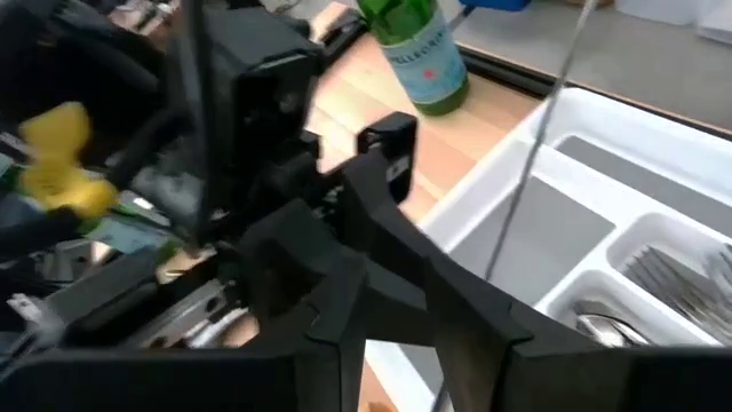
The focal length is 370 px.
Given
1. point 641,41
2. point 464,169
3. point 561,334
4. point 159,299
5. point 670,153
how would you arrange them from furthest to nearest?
1. point 641,41
2. point 464,169
3. point 670,153
4. point 159,299
5. point 561,334

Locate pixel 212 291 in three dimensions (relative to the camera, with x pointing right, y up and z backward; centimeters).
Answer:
(-5.3, -3.0, -13.0)

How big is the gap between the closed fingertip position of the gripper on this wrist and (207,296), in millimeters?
68

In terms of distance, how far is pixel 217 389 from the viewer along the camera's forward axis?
35 mm

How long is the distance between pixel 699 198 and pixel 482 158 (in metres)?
0.188

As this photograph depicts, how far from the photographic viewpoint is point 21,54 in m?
0.127

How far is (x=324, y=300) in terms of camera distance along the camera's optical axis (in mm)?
72

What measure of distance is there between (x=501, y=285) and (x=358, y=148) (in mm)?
211

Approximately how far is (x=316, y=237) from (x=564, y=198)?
28.9cm

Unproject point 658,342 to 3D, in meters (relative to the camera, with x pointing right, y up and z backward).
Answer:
(0.197, -0.093, -0.247)

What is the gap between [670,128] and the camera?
0.283m

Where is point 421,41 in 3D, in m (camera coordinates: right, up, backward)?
(0.060, 0.170, -0.388)

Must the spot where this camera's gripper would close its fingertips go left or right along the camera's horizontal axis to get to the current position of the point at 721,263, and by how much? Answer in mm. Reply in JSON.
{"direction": "right", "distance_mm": 222}

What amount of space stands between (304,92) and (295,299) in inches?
3.23

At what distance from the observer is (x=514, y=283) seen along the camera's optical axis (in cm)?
32.8

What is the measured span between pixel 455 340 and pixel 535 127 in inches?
12.52

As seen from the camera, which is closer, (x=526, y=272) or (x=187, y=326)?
(x=187, y=326)

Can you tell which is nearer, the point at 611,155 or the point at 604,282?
the point at 604,282

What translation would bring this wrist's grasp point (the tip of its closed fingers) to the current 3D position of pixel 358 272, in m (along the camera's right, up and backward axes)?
(-0.012, 0.003, 0.023)

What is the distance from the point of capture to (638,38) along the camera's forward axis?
1.350 meters

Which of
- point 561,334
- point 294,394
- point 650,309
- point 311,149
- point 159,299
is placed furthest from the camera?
point 650,309

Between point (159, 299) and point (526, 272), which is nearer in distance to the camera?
point (159, 299)

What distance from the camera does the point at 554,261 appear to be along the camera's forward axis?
0.320m

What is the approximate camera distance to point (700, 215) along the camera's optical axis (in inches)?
11.14

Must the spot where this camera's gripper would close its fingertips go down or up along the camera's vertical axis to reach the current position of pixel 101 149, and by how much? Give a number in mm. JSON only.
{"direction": "up", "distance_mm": 41}

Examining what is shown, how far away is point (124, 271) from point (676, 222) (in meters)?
0.324

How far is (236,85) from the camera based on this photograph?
12.4 cm
